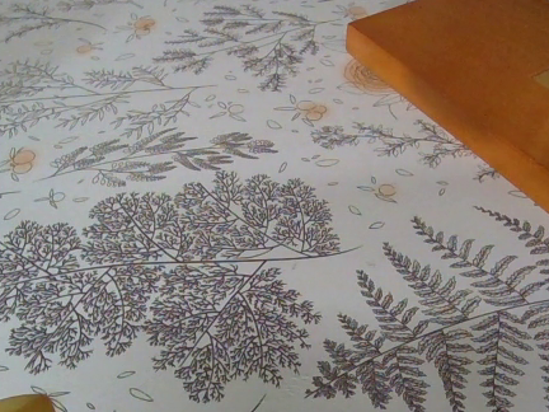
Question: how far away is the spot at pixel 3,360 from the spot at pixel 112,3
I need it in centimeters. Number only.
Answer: 26.3

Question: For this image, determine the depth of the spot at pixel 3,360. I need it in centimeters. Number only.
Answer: 17.6

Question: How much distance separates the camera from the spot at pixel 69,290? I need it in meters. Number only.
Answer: 0.195

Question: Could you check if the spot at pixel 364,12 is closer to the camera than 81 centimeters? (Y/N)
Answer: Y

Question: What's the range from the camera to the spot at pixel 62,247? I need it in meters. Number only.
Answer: 0.210

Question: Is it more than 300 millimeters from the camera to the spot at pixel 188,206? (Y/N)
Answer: N

